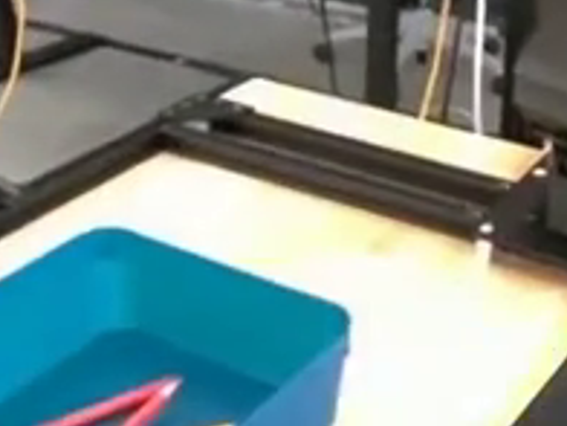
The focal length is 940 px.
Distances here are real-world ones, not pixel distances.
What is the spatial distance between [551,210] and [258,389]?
254 mm

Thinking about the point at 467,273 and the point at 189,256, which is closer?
the point at 189,256

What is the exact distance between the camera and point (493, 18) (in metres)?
1.049

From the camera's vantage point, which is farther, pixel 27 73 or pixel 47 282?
pixel 27 73

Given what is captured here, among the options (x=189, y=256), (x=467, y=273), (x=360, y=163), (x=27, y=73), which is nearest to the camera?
(x=189, y=256)

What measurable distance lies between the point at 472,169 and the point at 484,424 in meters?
0.291

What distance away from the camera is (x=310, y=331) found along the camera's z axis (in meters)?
0.532

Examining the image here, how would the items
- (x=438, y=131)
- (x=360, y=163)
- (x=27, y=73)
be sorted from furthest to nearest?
(x=27, y=73)
(x=438, y=131)
(x=360, y=163)

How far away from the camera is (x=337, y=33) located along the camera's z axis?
139.33 inches

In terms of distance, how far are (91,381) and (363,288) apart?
186 mm

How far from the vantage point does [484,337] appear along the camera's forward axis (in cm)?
59.9

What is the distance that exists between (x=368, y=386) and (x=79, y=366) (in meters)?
0.169

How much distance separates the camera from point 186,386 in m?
0.569

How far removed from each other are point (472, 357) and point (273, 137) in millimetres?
325

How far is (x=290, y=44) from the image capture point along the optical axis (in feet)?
11.522

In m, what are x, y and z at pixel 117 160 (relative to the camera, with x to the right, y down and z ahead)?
(-0.128, -0.042, 0.817)

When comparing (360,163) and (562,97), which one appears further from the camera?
(360,163)

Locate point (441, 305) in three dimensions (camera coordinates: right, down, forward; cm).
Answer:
(10.8, 6.3, 63.5)

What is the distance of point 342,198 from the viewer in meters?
0.762

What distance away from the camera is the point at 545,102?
23.56 inches

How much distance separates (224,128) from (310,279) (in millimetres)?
244

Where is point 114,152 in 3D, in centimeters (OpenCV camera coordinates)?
(-13.0, -4.9, 81.6)

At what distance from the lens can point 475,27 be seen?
1.029 metres
